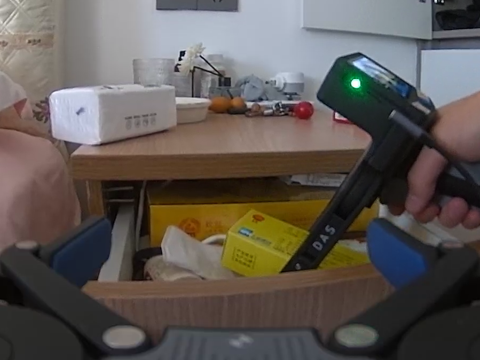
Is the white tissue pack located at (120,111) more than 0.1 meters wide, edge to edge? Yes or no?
No.
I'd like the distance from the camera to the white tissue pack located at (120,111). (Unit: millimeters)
Around 412 millimeters.
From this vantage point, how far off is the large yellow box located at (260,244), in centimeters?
Around 33.8 centimeters.
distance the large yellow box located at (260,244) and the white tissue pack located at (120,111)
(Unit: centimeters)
Around 20.4 centimeters.
